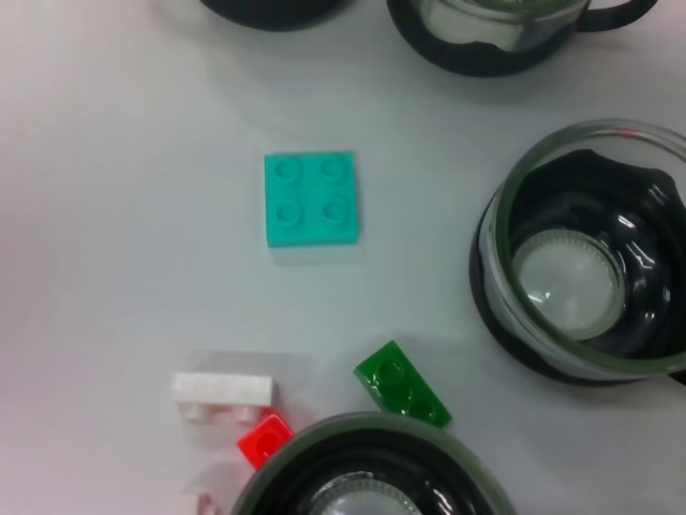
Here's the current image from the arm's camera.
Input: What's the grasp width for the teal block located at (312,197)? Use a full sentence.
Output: The real-world width of the teal block located at (312,197) is close to 3.2 centimeters.
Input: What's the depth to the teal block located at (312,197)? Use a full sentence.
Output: The teal block located at (312,197) lies at roughly 22.8 centimeters from the camera.
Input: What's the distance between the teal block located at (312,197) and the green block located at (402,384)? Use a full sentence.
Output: Measured point to point, the teal block located at (312,197) and the green block located at (402,384) are 7.1 centimeters apart.
